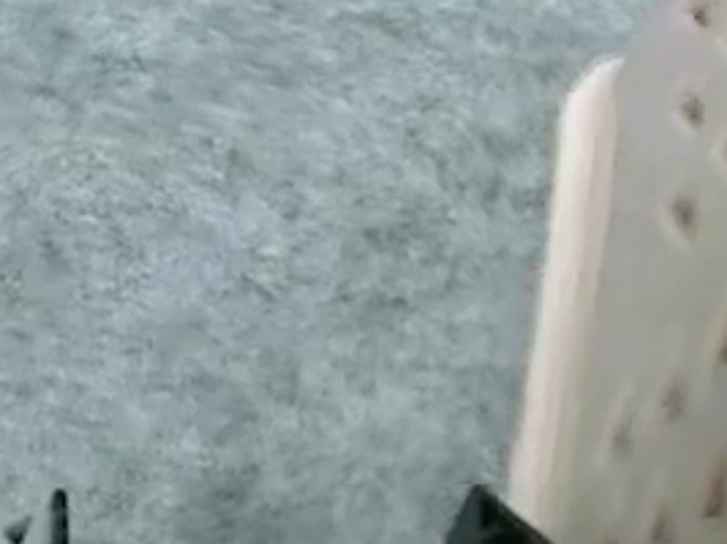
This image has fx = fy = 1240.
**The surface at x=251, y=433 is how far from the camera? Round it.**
0.17 metres

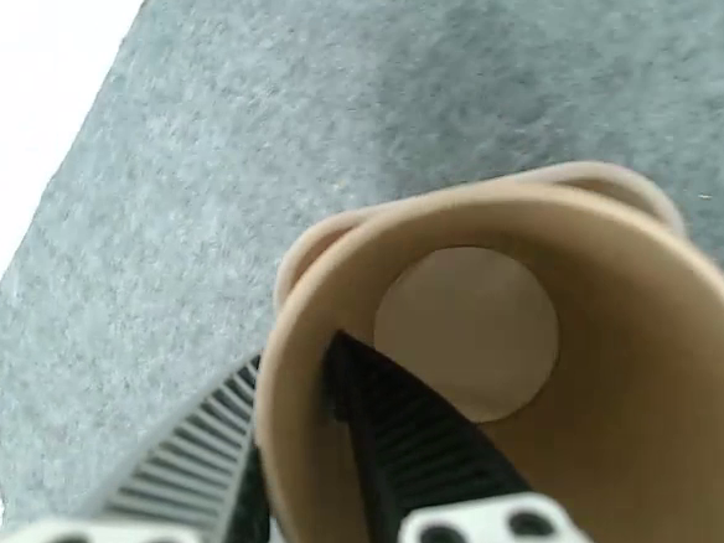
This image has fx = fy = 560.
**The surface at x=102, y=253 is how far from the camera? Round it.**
0.27 metres

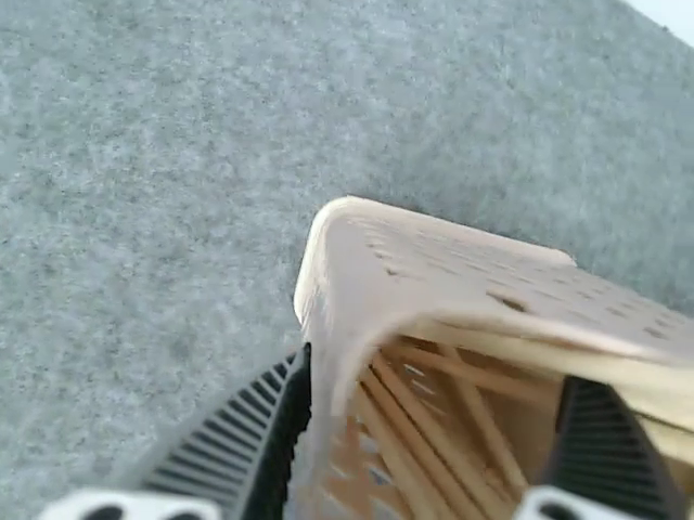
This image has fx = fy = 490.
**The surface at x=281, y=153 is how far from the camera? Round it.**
0.25 metres

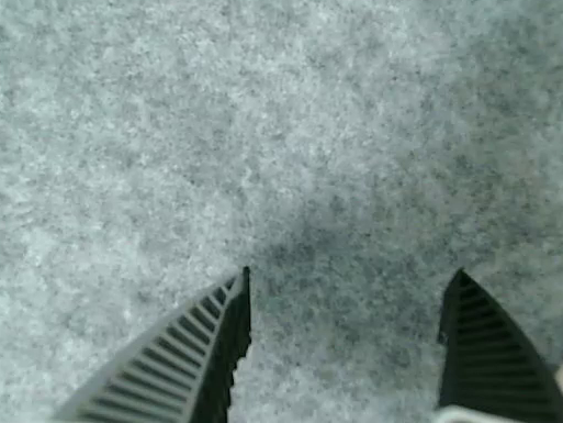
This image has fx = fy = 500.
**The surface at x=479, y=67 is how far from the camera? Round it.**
0.13 metres

